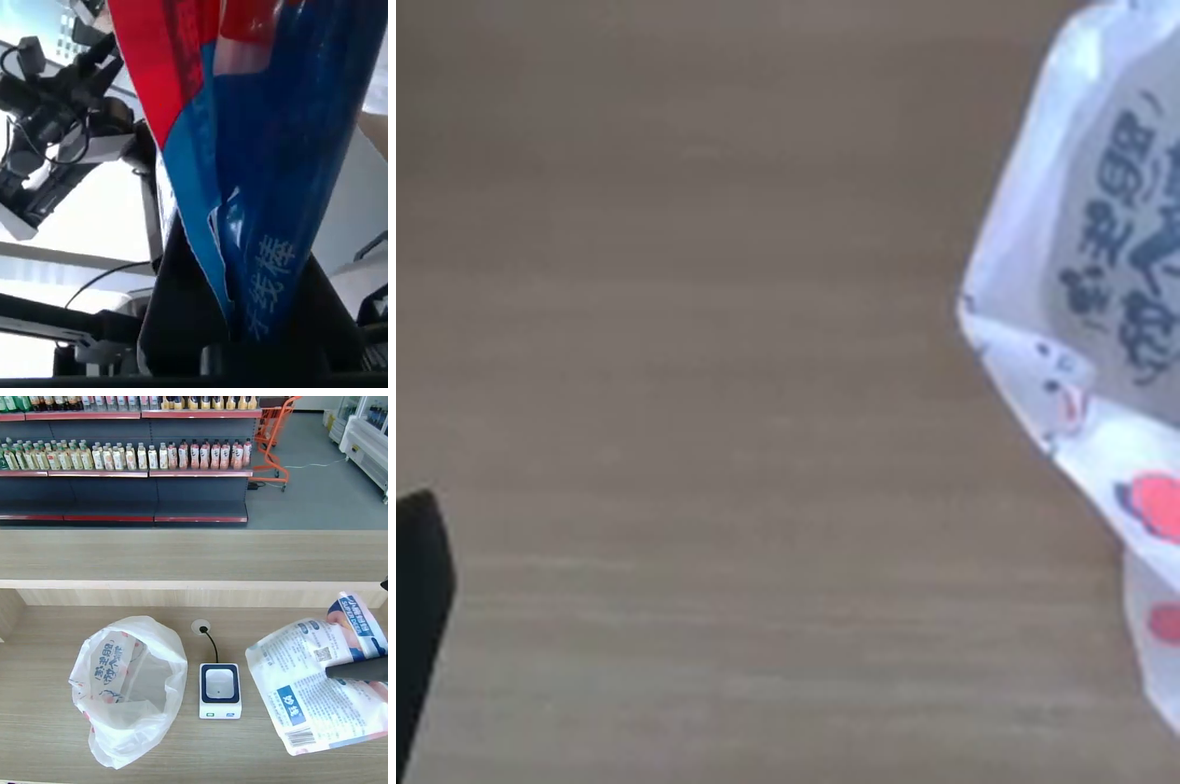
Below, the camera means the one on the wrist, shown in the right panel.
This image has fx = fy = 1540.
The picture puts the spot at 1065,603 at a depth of 51.0cm.
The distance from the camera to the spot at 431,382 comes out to 58.6cm.
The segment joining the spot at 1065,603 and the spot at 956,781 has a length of 7.7cm.
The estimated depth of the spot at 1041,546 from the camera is 52.6cm.
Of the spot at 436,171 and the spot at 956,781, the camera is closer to the spot at 956,781.
